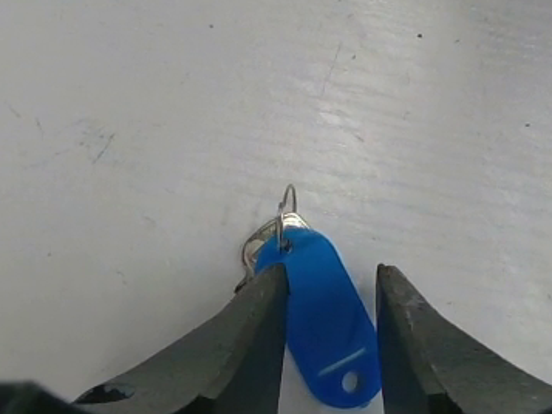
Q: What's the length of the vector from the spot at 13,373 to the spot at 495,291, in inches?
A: roughly 5.0 inches
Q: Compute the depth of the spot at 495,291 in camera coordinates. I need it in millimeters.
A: roughly 157 millimeters
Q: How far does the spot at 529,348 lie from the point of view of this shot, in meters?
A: roughly 0.155 meters
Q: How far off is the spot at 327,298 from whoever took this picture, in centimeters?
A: roughly 15.5 centimeters
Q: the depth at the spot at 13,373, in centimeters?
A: roughly 15.9 centimeters
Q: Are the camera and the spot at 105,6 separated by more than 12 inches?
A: no
